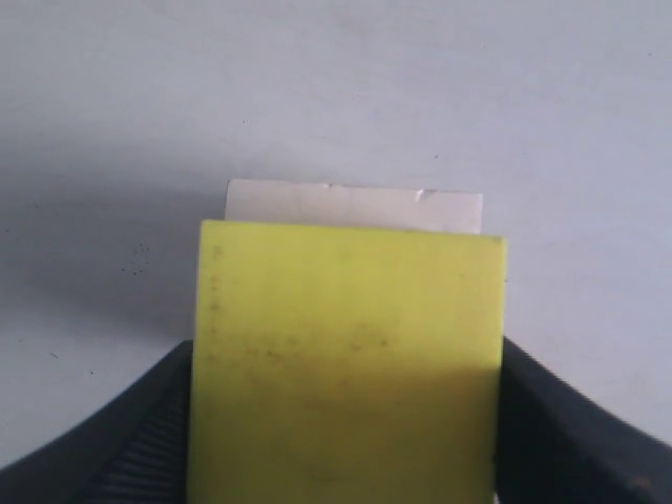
<question>What is the distance between the point at [630, 23] and the point at [403, 443], measured point to point in centimeters?</question>
<answer>22.2</answer>
<question>What is the distance between the point at [316, 78] and the point at [447, 177], measured point to point in centimeters?</question>
<answer>7.6</answer>
<question>What is the distance between the point at [551, 107] and the point at [386, 435], measured point to point in centimeters?</question>
<answer>18.6</answer>
